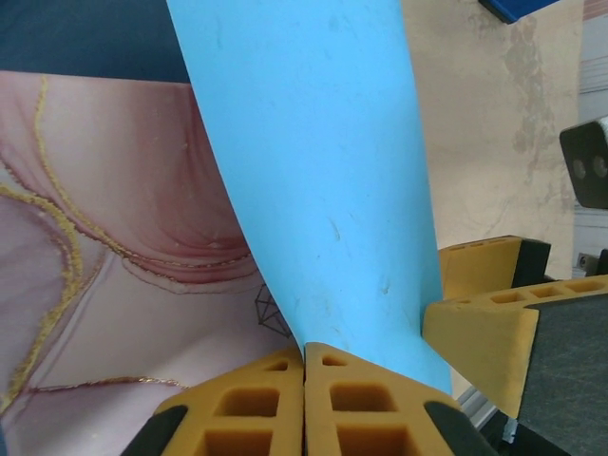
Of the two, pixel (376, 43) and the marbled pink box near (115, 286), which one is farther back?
Pixel (376, 43)

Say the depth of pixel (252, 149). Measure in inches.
3.9 inches

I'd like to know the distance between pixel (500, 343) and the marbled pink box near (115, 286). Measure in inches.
4.4 inches

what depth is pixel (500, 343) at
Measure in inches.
4.5 inches

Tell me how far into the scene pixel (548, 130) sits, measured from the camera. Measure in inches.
17.8 inches

